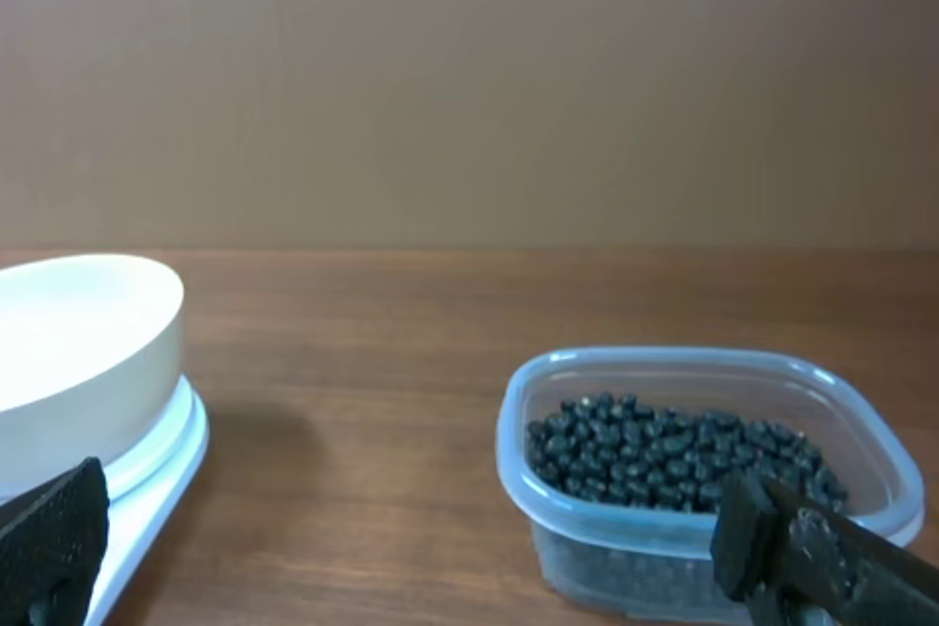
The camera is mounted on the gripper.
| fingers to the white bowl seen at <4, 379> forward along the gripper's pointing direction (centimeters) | 25 |
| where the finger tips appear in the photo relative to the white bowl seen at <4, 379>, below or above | below |
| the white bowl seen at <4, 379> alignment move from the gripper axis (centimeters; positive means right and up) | -25, -15 |
